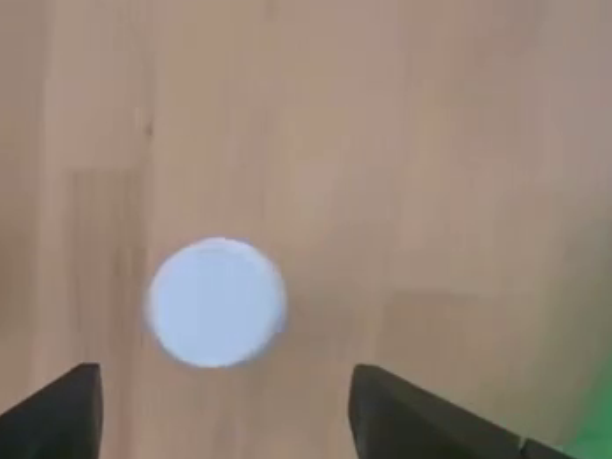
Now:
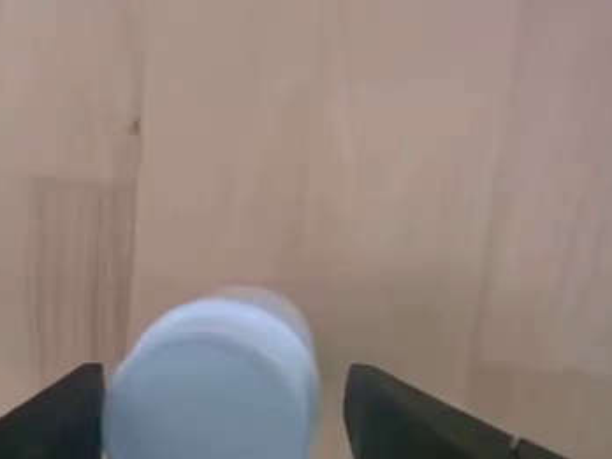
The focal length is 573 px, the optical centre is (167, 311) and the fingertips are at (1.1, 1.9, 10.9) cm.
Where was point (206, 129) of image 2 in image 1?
[199, 130]
